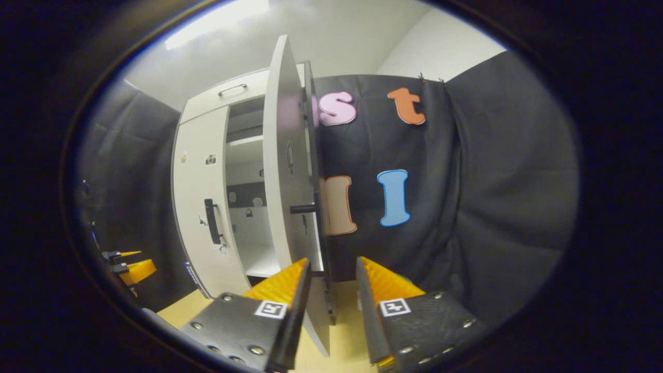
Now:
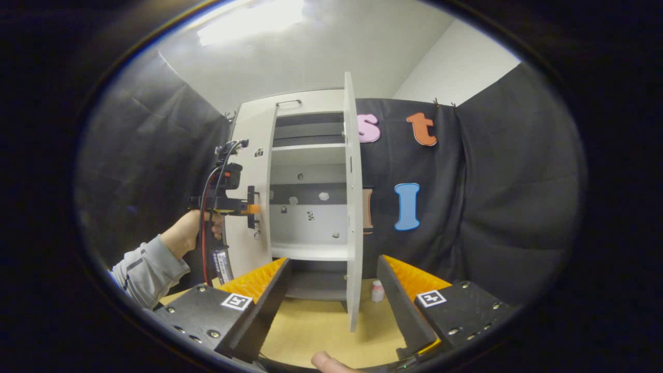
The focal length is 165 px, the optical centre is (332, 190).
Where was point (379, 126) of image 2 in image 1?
[355, 104]
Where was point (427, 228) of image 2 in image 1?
[419, 221]
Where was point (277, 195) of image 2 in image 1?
[240, 197]
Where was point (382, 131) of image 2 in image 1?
[358, 111]
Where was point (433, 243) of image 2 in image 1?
[426, 237]
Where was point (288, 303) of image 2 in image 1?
hidden
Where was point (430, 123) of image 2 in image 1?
[416, 99]
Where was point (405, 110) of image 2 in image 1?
[386, 86]
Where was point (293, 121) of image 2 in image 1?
[240, 108]
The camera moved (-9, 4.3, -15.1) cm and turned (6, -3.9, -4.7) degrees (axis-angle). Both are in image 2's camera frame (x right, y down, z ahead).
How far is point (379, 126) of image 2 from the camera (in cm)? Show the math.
Match in image 1: (355, 104)
Lens distortion: too large to triangulate
Depth by eye: about 93.2 cm
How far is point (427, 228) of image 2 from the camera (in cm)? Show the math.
Match in image 1: (419, 221)
Lens distortion: too large to triangulate
Depth by eye: about 86.1 cm
